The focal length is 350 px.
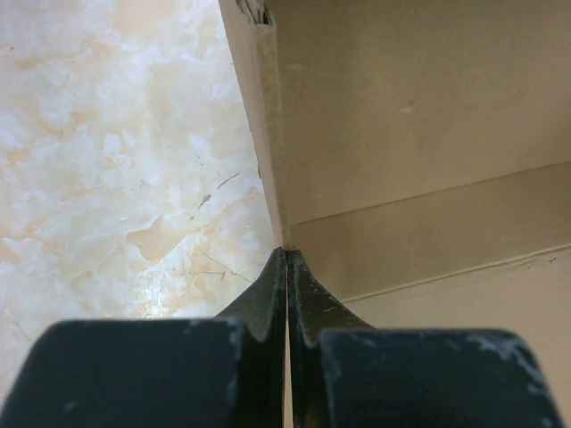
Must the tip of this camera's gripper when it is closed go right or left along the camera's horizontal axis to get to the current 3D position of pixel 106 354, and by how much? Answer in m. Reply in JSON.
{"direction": "left", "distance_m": 0.018}

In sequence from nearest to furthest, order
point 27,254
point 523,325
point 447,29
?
point 447,29 < point 523,325 < point 27,254

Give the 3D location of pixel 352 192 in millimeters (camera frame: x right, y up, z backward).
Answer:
(42, 15, -232)

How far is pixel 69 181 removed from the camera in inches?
10.10

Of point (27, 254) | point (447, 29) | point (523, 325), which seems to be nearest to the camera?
point (447, 29)

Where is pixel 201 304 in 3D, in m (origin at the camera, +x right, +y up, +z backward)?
(-0.064, -0.064, -0.249)

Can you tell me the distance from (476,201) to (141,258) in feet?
0.803

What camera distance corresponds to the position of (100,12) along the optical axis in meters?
0.267

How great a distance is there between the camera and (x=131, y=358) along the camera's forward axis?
1.26 inches

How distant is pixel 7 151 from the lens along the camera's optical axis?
0.848 feet

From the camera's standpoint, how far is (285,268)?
0.401 ft

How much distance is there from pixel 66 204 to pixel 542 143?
33.6 centimetres

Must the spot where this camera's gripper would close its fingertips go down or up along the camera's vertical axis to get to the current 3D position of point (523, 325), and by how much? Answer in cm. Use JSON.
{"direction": "down", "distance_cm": 5.5}

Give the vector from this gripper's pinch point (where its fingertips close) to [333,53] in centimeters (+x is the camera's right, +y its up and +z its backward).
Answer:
(1.8, 9.0, -0.4)

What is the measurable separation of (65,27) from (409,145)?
0.272 meters

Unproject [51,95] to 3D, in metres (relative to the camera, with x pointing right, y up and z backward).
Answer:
(-0.181, 0.090, -0.262)

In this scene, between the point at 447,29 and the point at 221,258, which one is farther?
the point at 221,258

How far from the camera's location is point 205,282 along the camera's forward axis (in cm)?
25.0

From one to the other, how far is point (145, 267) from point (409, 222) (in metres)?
0.191

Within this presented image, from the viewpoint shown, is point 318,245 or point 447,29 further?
point 318,245

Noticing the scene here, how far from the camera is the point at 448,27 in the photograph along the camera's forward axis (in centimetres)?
15.3

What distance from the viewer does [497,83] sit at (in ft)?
0.600

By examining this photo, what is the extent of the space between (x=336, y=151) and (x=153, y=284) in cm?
16.0

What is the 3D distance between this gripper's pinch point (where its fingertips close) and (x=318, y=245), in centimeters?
9.7

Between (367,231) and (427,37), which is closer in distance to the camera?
(427,37)

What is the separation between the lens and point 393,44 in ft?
0.509

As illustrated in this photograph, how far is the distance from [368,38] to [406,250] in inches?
5.64
